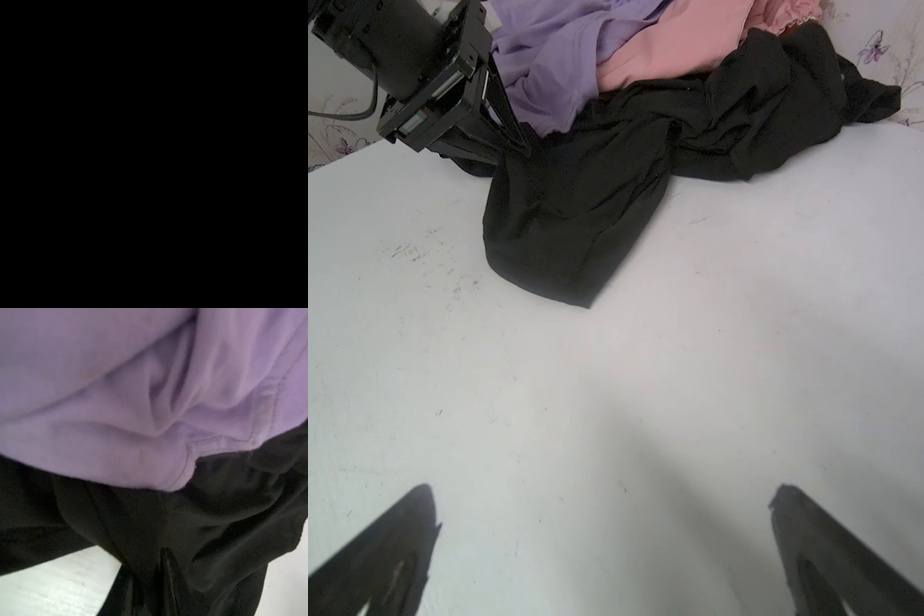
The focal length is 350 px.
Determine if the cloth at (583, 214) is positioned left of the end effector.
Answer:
yes
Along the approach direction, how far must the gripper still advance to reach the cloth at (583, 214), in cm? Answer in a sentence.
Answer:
Measured along the approach axis, the fingertips are short of the cloth at (583, 214) by 22.3 cm.
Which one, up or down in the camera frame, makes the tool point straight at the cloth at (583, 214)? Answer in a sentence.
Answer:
To point right at the cloth at (583, 214), the image-frame shift for the gripper is up.
